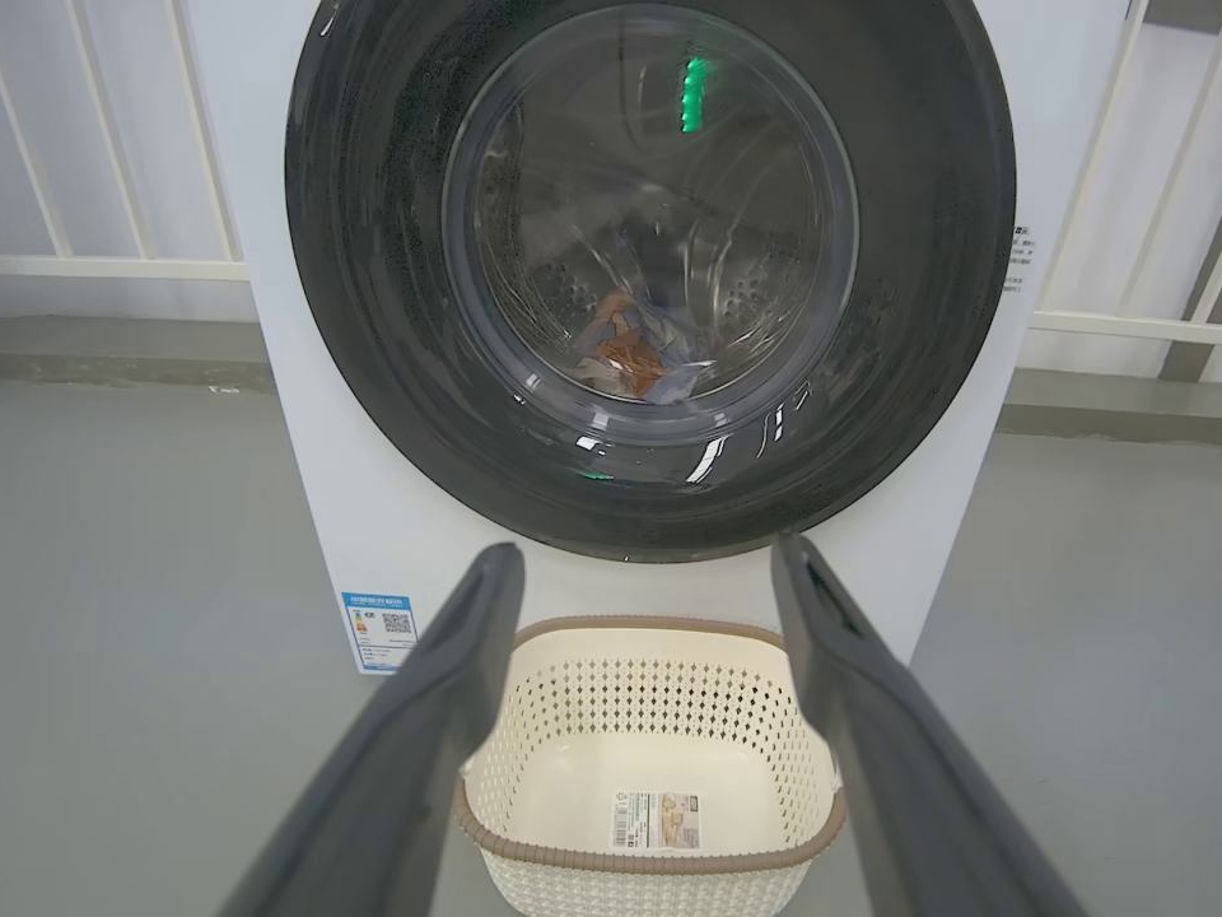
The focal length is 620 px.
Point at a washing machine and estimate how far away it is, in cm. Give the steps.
Position in the image: (642, 182)
Opposite edges: (265, 336), (1021, 336)
Apparent span = 1021 − 265 = 756 px
Real span ≈ 58.2 cm
Distance = focal length × real span ÷ apparent span = 620 × 58.2 ÷ 756 = 47.7 cm
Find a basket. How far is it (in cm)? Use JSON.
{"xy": [647, 804], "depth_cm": 55.6}
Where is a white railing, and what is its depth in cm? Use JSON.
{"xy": [143, 265], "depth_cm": 114.1}
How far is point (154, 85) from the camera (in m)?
1.032
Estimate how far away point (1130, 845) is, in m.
0.540
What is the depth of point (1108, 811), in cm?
56.8
